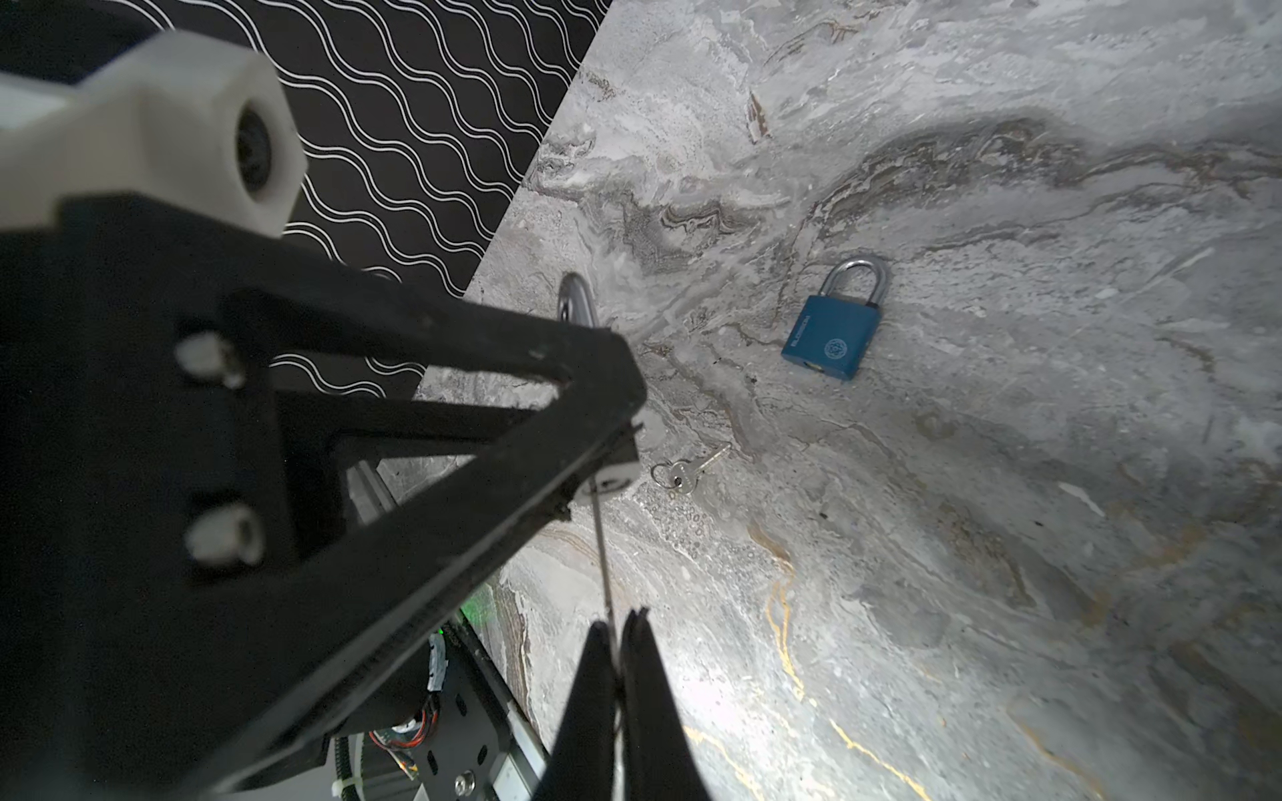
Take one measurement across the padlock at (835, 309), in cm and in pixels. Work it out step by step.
Real size ~ 3.6 cm
Opposite edges: (809, 297), (875, 328)
Size in the image = sqrt((875 - 809)**2 + (328 - 297)**2) = 73 px
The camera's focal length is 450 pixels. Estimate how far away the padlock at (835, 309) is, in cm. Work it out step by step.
Depth = focal length * real size / size in the image = 450 * 3.6 / 73 = 22.2 cm
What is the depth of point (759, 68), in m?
0.34
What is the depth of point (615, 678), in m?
0.07
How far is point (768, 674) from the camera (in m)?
0.21
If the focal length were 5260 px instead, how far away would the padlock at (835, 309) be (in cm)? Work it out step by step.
Depth = focal length * real size / size in the image = 5260 * 3.6 / 73 = 259.4 cm
